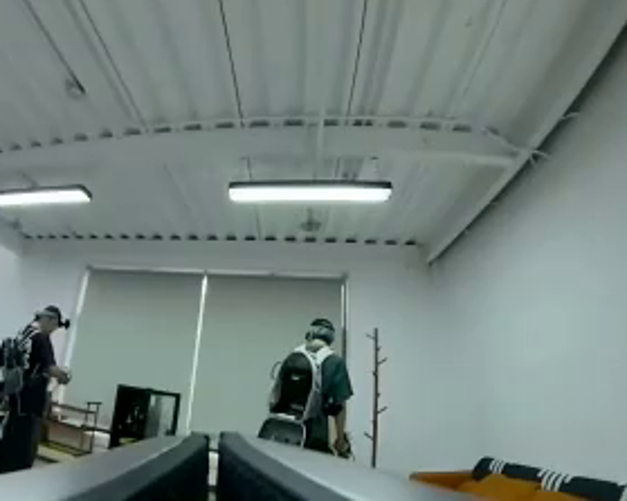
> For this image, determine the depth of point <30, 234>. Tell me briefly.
The depth is 369 cm.
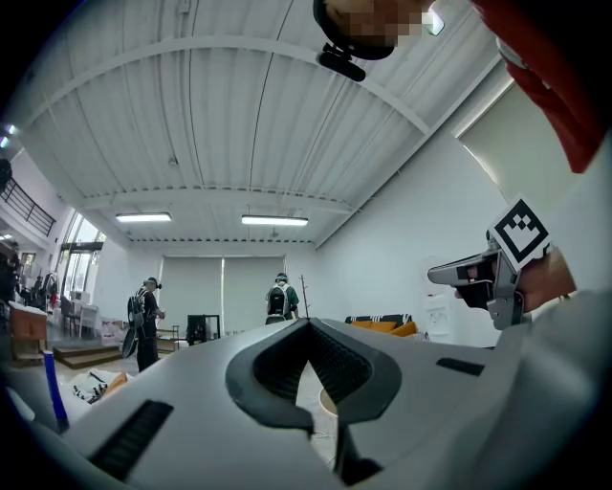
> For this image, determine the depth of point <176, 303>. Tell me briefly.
The depth is 275 cm.
